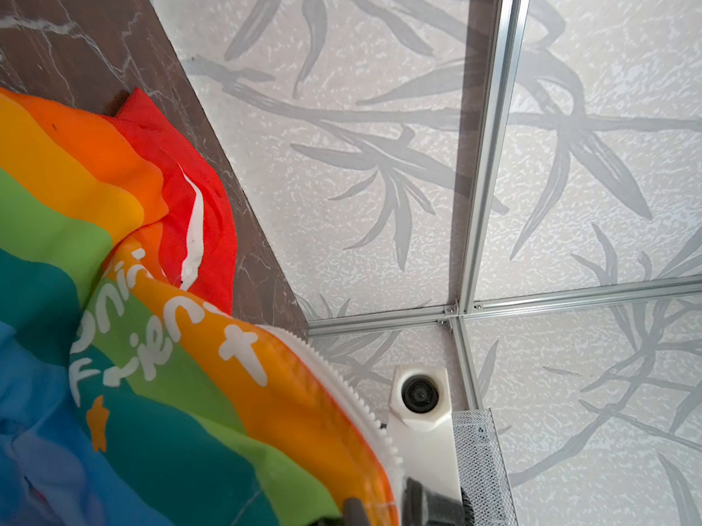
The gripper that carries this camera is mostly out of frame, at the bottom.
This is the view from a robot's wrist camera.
Question: Say how far the tool tip is from the small orange star at <98, 412>. [cm] Roughly is fine. Format: JSON
Answer: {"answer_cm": 13}

